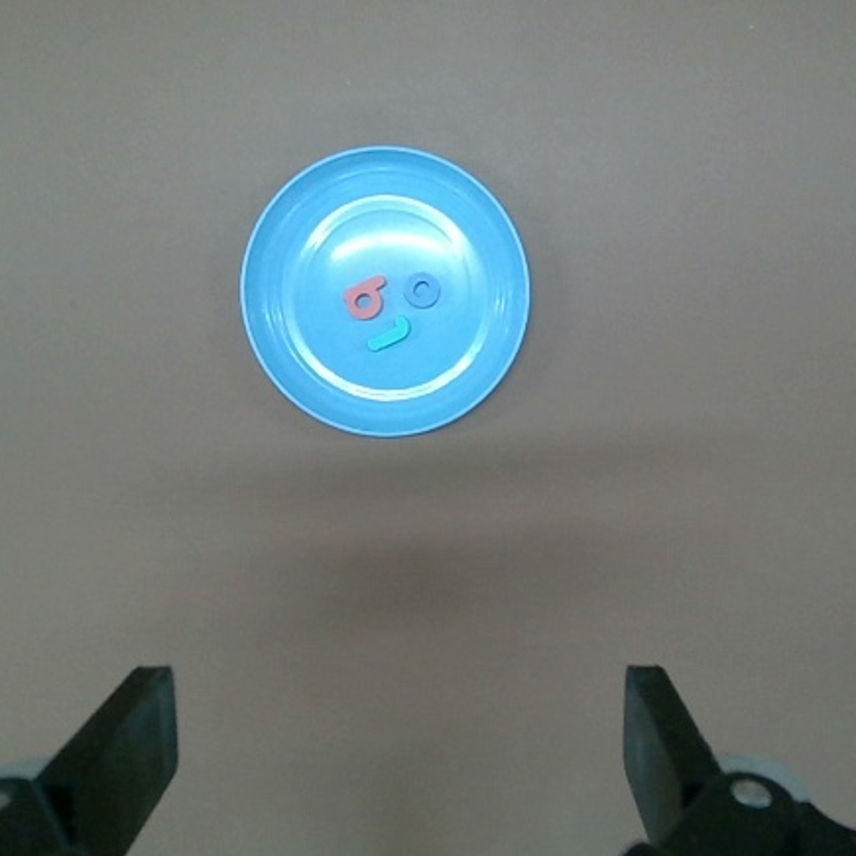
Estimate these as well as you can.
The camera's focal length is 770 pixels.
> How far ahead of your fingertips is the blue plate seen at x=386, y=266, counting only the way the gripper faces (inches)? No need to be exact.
15 in
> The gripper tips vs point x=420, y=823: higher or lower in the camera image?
higher
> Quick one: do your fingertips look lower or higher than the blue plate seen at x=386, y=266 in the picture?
lower
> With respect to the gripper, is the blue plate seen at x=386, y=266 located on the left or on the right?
left
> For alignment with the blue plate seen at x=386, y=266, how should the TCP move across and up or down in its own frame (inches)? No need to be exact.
1 in to the left and 5 in up
